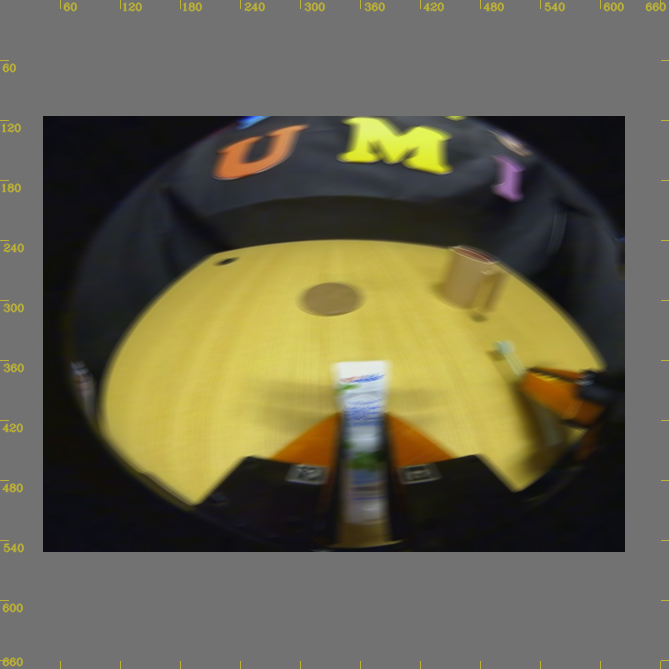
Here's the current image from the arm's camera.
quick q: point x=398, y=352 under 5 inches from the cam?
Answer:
no
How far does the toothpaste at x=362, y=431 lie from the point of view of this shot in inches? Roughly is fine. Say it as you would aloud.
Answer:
five inches
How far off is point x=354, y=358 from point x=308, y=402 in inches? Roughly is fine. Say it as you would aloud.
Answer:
three inches
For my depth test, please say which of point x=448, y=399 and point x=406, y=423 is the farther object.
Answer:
point x=448, y=399
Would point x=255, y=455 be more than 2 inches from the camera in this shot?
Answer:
yes
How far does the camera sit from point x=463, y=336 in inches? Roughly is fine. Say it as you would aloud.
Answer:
nine inches
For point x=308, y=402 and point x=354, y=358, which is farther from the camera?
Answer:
point x=354, y=358
